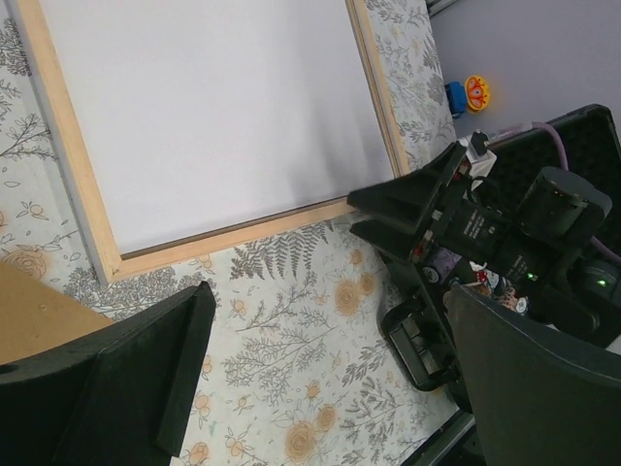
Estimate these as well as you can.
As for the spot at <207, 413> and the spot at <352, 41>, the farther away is the spot at <352, 41>.
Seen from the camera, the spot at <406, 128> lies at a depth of 66.2 centimeters.
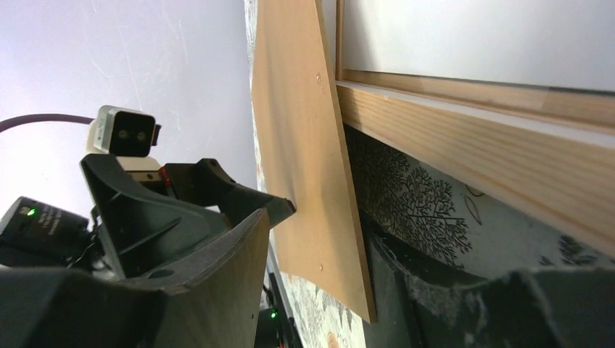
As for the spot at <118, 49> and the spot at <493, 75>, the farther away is the spot at <118, 49>.
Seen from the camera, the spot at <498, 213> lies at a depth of 8.6 centimeters.
